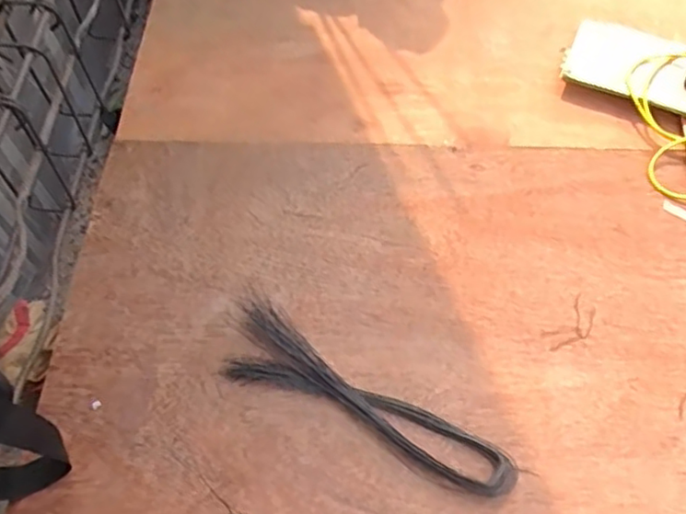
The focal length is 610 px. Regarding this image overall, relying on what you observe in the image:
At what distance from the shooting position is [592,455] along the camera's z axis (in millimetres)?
824

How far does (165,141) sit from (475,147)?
1.938 feet

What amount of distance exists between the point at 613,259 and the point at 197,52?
3.034ft

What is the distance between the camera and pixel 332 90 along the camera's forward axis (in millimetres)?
1203

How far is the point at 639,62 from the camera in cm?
119.2

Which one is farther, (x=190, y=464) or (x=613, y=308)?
(x=613, y=308)

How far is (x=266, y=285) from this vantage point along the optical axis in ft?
3.223

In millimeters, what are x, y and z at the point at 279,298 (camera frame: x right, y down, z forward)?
(-101, 66, 967)

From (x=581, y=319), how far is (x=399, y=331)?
283 mm

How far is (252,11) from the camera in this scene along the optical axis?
4.458 feet

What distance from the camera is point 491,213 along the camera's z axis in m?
1.045

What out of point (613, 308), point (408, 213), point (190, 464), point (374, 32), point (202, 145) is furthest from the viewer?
point (374, 32)

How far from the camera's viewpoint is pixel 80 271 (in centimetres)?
103.4

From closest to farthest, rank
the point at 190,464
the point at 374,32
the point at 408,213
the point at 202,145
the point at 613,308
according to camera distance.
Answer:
1. the point at 190,464
2. the point at 613,308
3. the point at 408,213
4. the point at 202,145
5. the point at 374,32

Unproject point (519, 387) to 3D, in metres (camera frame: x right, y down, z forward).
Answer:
(0.257, 0.190, 0.877)

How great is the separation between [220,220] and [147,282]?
16.6cm

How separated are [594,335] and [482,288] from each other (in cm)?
18.0

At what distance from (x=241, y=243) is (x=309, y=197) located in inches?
5.75

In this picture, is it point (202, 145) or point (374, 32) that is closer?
point (202, 145)

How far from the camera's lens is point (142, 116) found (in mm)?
1218

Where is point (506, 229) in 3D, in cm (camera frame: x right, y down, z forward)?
(27.8, -4.7, 102.9)

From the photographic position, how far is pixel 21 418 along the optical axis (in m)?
0.696

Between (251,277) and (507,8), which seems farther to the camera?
(507,8)
